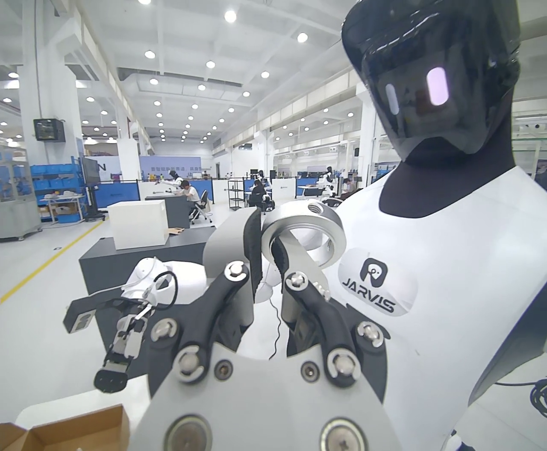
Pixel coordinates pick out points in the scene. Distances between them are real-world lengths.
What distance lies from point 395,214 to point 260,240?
213 millimetres

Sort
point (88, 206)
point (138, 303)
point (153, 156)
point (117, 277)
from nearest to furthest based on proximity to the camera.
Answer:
point (138, 303)
point (117, 277)
point (88, 206)
point (153, 156)

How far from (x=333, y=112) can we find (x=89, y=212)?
25.388 ft

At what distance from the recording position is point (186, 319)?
0.243 ft

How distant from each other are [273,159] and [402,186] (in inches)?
281.00

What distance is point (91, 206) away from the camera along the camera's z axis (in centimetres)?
503.3

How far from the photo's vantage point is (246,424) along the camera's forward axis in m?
0.049

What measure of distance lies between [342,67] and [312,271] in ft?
23.264

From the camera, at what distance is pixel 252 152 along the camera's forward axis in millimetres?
6737

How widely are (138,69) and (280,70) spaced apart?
13.090 ft

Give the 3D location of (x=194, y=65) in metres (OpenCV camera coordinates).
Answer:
(-1.909, -4.302, 5.164)

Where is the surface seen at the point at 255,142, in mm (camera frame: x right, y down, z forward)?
(-377, -2868, 6803)

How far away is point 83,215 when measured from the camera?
16.436 feet

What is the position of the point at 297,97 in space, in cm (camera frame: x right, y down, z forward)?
(103.2, -442.4, 677.6)

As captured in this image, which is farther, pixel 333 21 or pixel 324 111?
pixel 324 111

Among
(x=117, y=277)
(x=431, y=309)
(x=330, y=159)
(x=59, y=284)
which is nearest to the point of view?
(x=431, y=309)

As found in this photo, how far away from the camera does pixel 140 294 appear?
44.9cm

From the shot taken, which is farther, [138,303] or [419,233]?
[138,303]

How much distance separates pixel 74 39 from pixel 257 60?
12.710ft

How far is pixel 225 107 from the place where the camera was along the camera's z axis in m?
6.775

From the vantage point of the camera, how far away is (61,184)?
4277mm

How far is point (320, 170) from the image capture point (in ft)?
23.432

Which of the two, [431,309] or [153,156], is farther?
[153,156]
